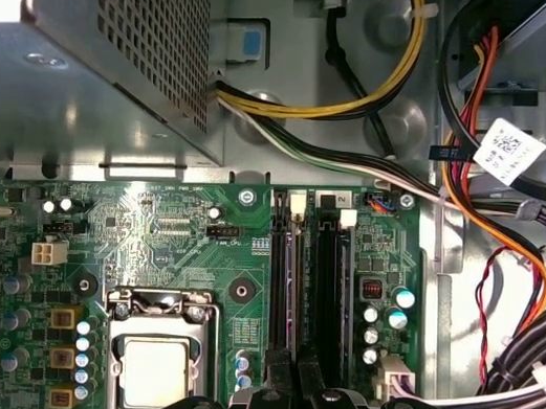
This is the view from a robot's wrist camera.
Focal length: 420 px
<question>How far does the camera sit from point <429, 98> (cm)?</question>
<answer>19.8 centimeters.</answer>
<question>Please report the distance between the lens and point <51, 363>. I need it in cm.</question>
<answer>18.8 centimeters.</answer>
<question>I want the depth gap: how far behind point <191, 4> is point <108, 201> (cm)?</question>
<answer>5.7 centimeters.</answer>
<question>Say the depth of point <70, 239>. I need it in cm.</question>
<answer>19.6 centimeters.</answer>
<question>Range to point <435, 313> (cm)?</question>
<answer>19.4 centimeters.</answer>
